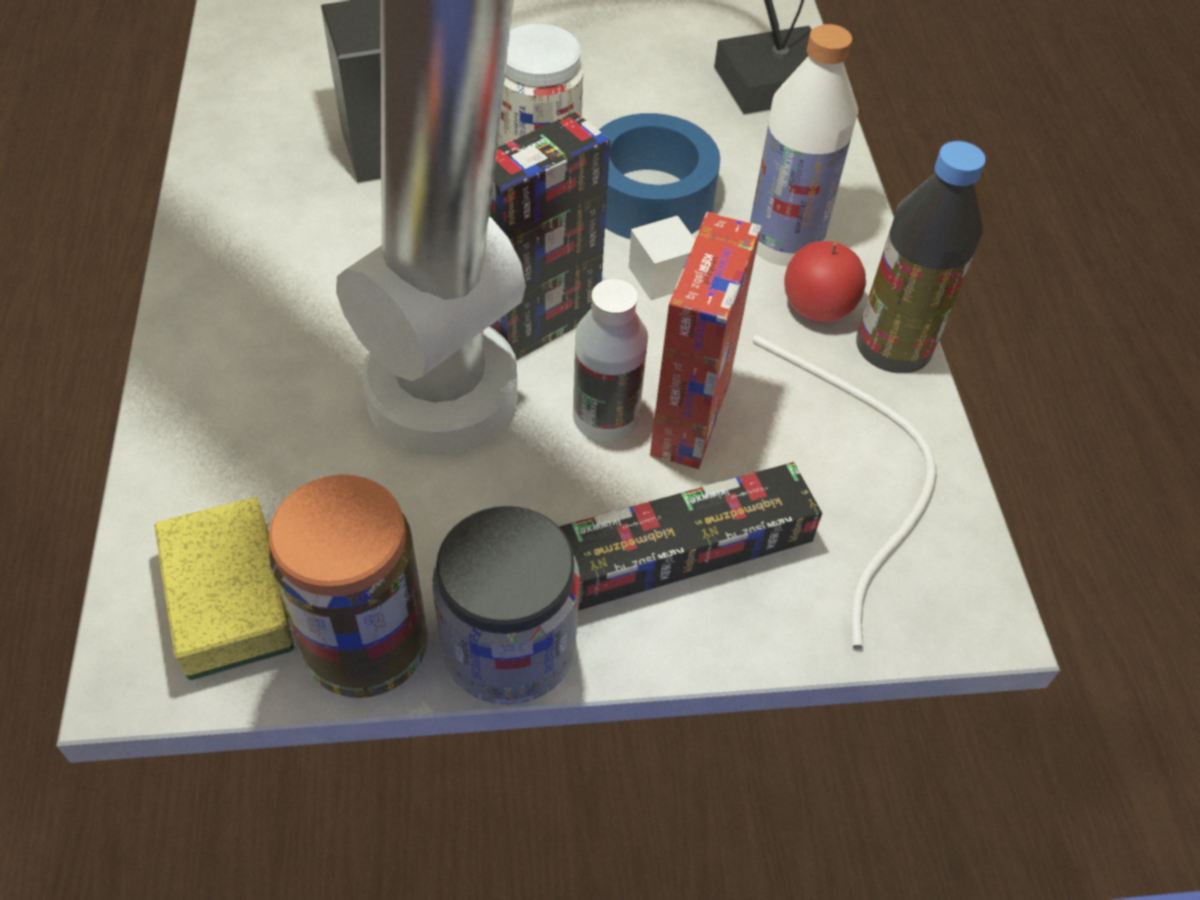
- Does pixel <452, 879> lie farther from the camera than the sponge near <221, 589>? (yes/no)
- yes
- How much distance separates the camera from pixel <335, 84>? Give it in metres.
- About 1.001m from the camera.
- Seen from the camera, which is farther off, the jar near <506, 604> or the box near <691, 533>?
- Probably the box.
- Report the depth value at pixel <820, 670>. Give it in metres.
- 0.754m.
